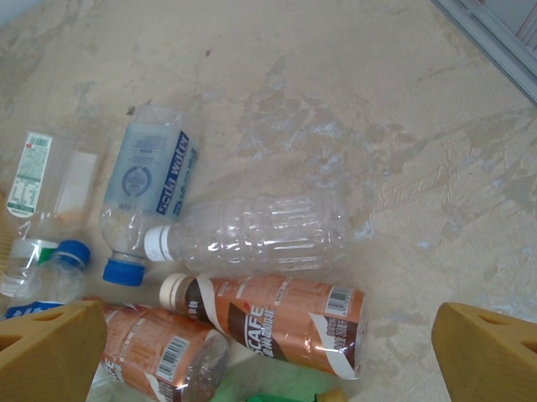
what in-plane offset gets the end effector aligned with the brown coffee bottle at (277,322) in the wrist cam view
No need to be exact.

1 cm right / 10 cm down

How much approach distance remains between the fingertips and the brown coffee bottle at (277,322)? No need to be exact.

9 cm

